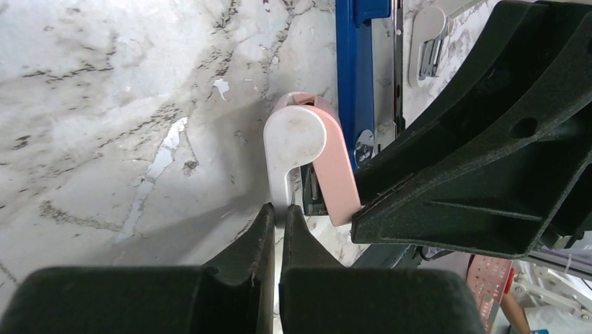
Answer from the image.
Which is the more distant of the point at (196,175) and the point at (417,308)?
point at (196,175)

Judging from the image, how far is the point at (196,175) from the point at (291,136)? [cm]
4.5

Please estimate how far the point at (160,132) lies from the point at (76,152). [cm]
2.9

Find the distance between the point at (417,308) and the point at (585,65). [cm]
12.2

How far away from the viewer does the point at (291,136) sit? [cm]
12.7

